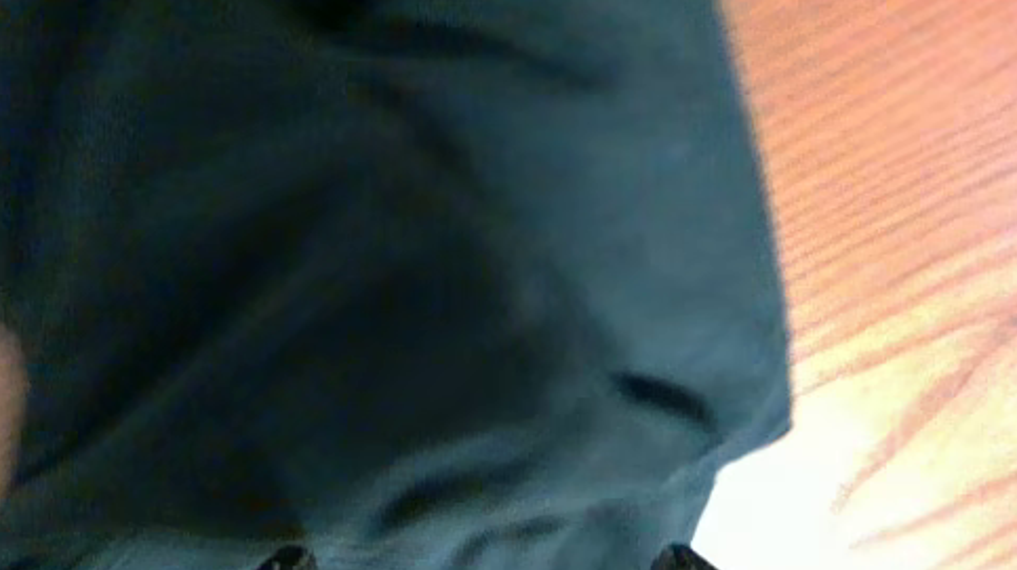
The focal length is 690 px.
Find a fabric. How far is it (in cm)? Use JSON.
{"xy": [359, 188], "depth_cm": 15.4}
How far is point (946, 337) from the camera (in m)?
0.204
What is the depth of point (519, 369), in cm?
16.5
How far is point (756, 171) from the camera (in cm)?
17.6
